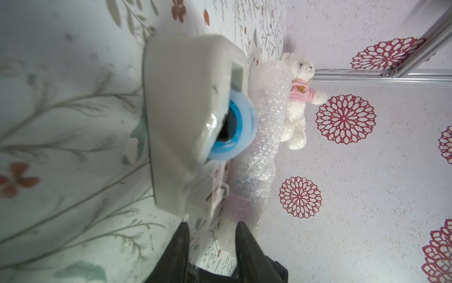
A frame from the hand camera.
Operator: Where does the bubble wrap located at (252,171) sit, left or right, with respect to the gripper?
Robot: right
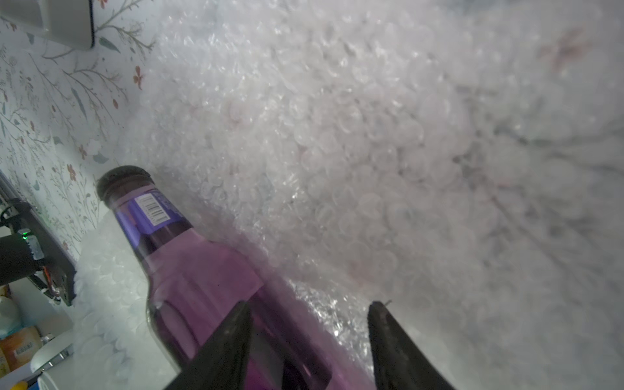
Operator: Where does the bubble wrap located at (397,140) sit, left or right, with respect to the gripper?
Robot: right
